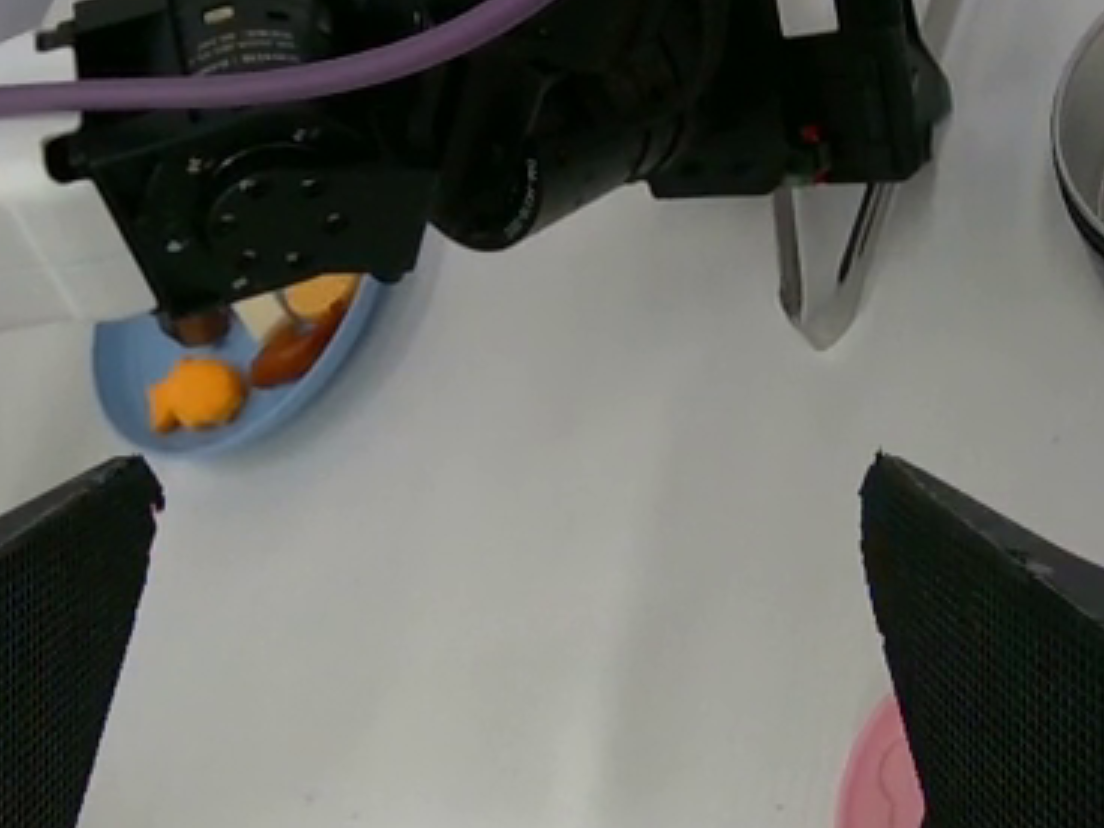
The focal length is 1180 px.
farther target (the food at pixel (205,391), the pink lid) - the food
the food at pixel (205,391) width - 4 cm
lens-to-light-blue plate distance - 64 cm
